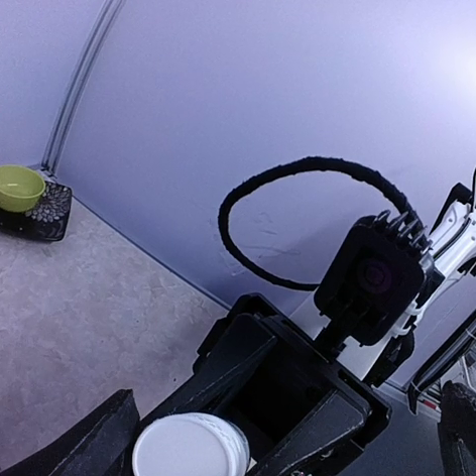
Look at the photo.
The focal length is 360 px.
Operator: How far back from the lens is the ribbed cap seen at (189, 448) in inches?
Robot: 3.2 inches.
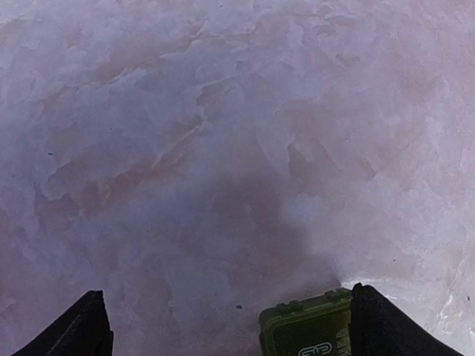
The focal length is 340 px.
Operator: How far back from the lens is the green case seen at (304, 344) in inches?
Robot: 3.6 inches.
